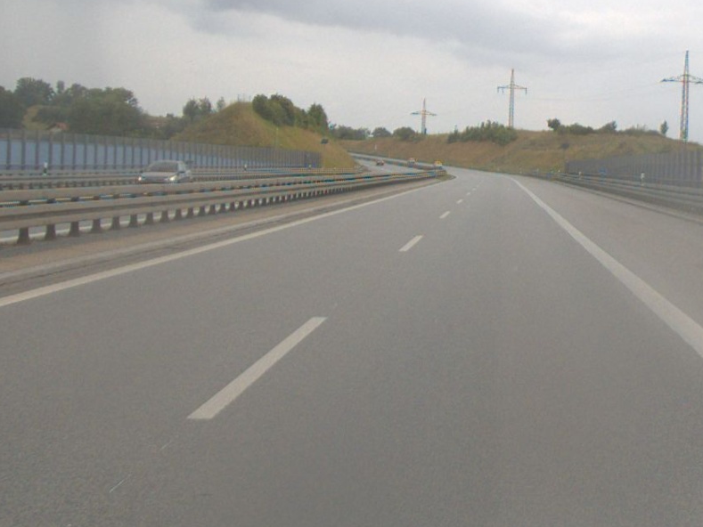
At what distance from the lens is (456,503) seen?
6658mm

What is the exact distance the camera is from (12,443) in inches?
323

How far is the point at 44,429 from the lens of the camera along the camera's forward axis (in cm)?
852

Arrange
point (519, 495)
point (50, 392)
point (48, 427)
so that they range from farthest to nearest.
point (50, 392) > point (48, 427) > point (519, 495)

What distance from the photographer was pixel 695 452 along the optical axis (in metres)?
7.69

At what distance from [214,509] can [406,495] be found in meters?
0.89

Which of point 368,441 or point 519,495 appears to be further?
point 368,441

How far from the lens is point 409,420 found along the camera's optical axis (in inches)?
347

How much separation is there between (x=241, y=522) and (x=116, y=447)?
6.26ft

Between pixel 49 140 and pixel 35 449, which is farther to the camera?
pixel 49 140

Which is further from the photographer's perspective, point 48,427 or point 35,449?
point 48,427

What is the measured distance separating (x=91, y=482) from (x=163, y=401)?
7.53 feet

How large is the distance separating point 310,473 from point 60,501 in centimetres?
123

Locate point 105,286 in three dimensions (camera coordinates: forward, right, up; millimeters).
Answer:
(18679, -3051, -250)

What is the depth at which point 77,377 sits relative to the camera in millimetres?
10720

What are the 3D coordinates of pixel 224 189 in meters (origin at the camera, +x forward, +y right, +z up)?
(38.72, -3.32, 1.88)

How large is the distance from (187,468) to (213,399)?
2.15 m

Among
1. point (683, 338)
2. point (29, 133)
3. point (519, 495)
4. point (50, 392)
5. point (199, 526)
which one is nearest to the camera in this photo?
point (199, 526)

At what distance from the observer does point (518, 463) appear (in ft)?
24.5

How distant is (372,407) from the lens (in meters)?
9.22

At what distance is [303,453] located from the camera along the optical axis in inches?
306

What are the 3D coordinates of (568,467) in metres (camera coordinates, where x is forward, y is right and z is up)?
(7.41, 1.12, -1.01)

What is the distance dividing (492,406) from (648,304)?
721 cm
